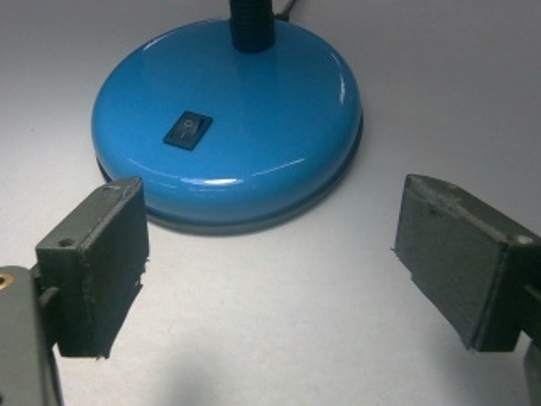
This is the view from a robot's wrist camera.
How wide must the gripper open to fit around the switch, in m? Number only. 0.019
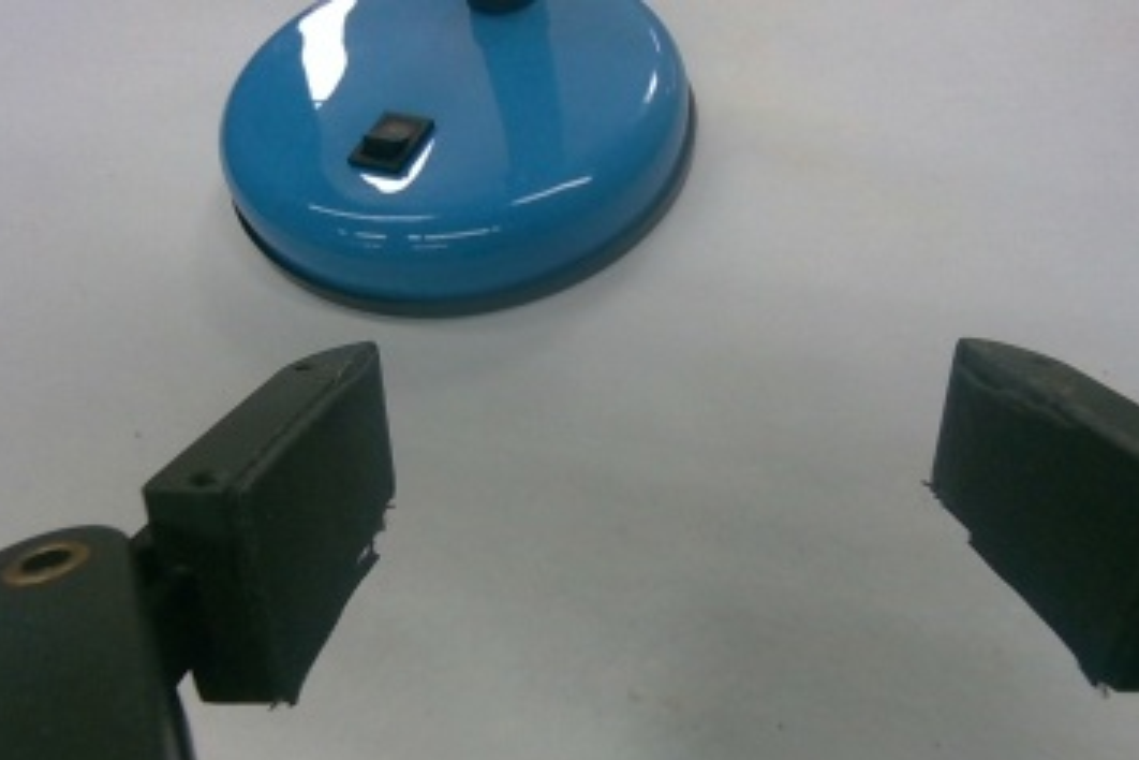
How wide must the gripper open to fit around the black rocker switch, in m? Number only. 0.014
